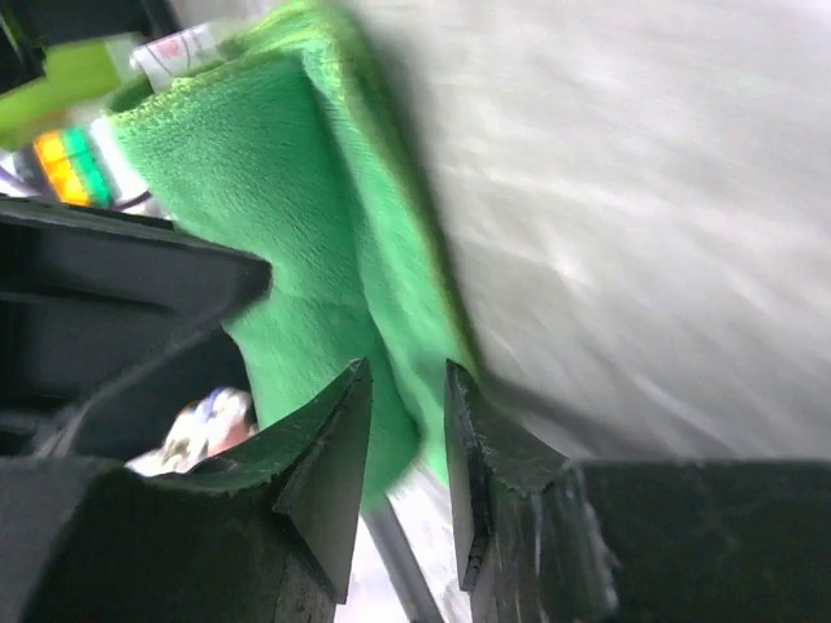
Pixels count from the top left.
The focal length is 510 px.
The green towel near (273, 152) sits 0.136 meters from the camera.
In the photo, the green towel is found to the left of the gripper.
